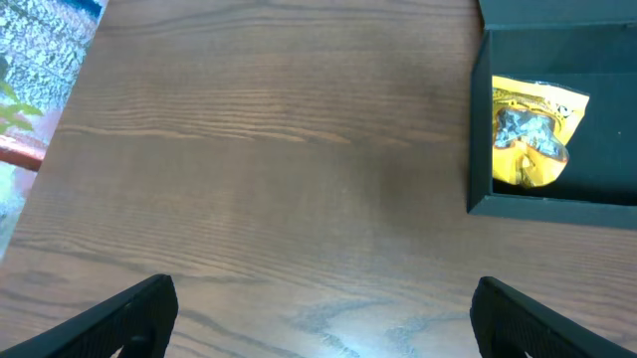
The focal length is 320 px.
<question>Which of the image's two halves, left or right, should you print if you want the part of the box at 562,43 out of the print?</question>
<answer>left</answer>
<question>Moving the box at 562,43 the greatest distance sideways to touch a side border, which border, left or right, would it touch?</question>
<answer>left</answer>
